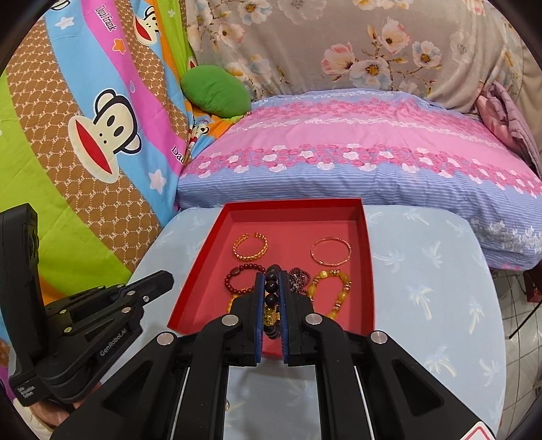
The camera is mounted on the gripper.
### Quick one: depth of the surface at (212, 245)? A rough figure will do.
approx. 332 millimetres

### How far off is the surface at (244, 185) from whoever took this picture? A rough figure will do.
approx. 456 millimetres

### Where along the depth axis is the surface at (346, 184), counting from the camera? A rough figure will do.
approx. 388 millimetres

### How far does the surface at (327, 230) lie from the point of view of this shot? A rough figure will do.
approx. 340 millimetres

### Distance from camera to the surface at (172, 110): does it exceed 270 millimetres? (Y/N)
Y

### From this vantage point, how far off is the surface at (428, 132)? A rough figure will do.
approx. 484 millimetres

